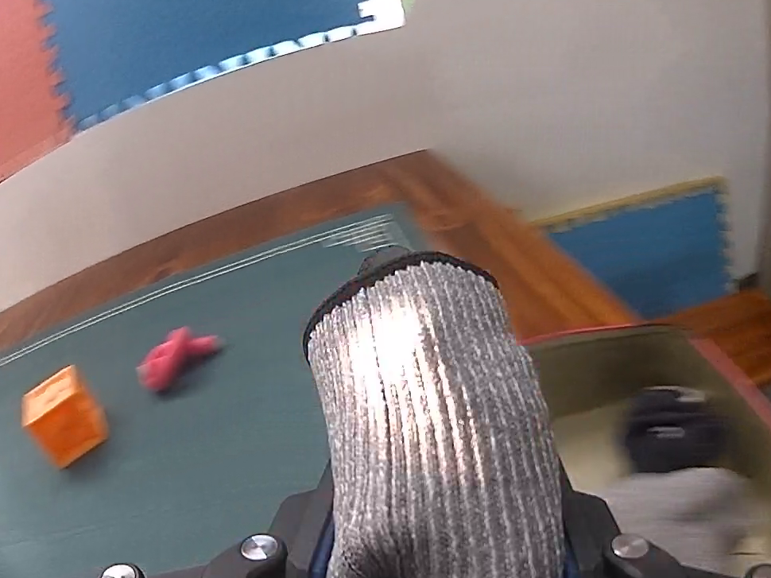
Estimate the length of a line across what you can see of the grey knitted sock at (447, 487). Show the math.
Physical span ≈ 4.1 cm
Endpoints: (334, 492), (560, 484)
Span in the image = √((560 − 334)² + (492 − 484)²) = 226 px
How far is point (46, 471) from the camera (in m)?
0.31
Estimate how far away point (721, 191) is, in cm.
104.6
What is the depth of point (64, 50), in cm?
54.5
